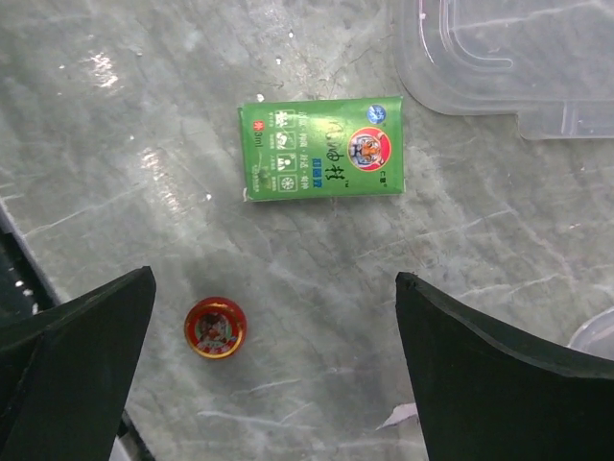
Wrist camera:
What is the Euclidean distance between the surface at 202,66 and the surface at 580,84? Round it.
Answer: ~14 centimeters
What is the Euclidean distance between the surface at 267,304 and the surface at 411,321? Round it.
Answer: ~7 centimeters
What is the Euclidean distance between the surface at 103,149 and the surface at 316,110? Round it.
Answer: ~9 centimeters
